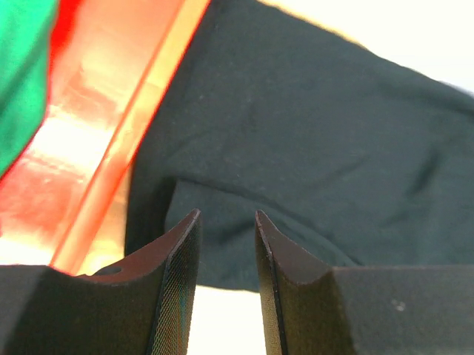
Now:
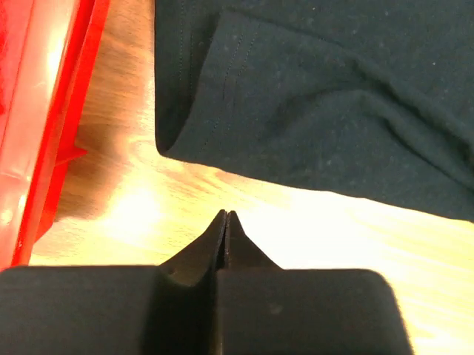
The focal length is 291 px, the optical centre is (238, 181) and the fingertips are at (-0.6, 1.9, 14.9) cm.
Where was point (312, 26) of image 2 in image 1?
[237, 186]
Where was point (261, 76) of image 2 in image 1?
[205, 219]
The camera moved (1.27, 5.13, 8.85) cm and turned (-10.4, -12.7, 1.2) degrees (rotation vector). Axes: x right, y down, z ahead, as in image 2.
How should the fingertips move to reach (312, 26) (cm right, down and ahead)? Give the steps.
In image 1: (237, 186)
Lens distortion: small
With the camera's turn undone = (237, 186) rotated by (10.4, 12.7, -1.2) degrees = (303, 131)
Shift in y = 131 − 26 = 105 px
Pixels from centre = 131 − 181 = -50 px
Depth = (focal length × move down − pixels from centre × move ahead) ÷ shift = (291 × 5.13 − (-50) × 8.85) ÷ 105 = (1492.83 − (-442.5)) ÷ 105 = 1935.33 ÷ 105 = 18.4 cm
Right of the camera = (x − centre x) × depth ÷ focal length = (312 − 238) × 18.4 ÷ 291 = 4.7 cm
Down from the camera = (y − centre y) × depth ÷ focal length = (26 − 181) × 18.4 ÷ 291 = -9.8 cm
From the fingertips = (right, down, depth) − fingertips = (4.7, -9.8, 18.4) − (-0.6, 1.9, 14.9) = (5.3, -11.7, 3.5) cm
Would the fingertips close on that exact spot? no
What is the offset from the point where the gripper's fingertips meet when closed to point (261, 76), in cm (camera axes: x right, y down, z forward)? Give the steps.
In image 1: (205, 219)
Lens distortion: small
With the camera's turn undone = (205, 219) rotated by (10.4, 12.7, -1.2) degrees = (270, 166)
Shift in y = 166 − 76 = 90 px
Pixels from centre = 166 − 181 = -15 px
Depth = (focal length × move down − pixels from centre × move ahead) ÷ shift = (291 × 5.13 − (-15) × 8.85) ÷ 90 = (1492.83 − (-132.75)) ÷ 90 = 1625.58 ÷ 90 = 18.1 cm
Right of the camera = (x − centre x) × depth ÷ focal length = (261 − 238) × 18.1 ÷ 291 = 1.4 cm
Down from the camera = (y − centre y) × depth ÷ focal length = (76 − 181) × 18.1 ÷ 291 = -6.5 cm
From the fingertips = (right, down, depth) − fingertips = (1.4, -6.5, 18.1) − (-0.6, 1.9, 14.9) = (2.0, -8.4, 3.2) cm
Would the fingertips close on that exact spot? no
